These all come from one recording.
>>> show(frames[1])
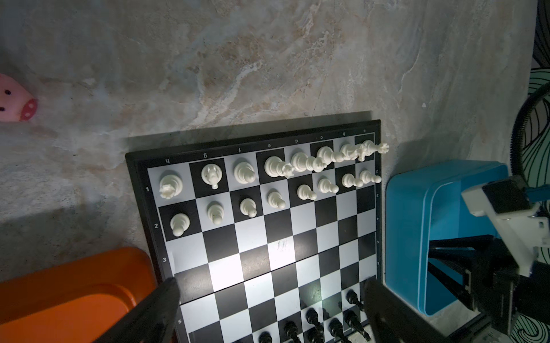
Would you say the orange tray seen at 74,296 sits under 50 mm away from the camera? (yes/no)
No
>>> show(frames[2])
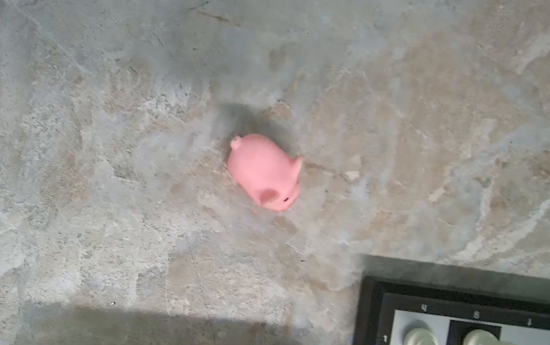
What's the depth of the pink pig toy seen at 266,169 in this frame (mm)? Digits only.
206
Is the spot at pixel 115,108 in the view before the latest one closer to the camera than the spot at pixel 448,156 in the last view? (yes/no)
Yes
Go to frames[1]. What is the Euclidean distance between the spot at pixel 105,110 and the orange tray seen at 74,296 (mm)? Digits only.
131
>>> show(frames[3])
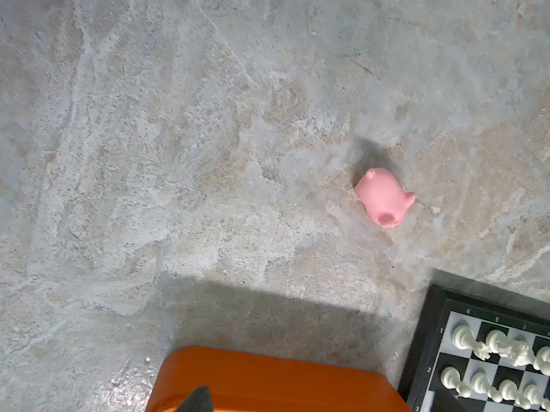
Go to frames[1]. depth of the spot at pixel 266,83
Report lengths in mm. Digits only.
207
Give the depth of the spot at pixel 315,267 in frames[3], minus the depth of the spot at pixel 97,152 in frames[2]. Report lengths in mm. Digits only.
32
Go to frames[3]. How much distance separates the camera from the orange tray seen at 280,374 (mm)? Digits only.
222
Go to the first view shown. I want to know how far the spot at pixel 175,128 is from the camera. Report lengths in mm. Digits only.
183
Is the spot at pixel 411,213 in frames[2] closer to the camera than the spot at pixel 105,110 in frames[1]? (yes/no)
No
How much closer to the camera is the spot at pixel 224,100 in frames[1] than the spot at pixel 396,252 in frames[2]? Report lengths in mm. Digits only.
50
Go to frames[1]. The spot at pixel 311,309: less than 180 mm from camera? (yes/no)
No
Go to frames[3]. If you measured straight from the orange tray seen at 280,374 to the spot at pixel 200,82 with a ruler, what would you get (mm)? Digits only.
191
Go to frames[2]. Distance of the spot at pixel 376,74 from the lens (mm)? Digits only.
250
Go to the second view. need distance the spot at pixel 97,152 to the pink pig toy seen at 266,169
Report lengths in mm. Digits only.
101
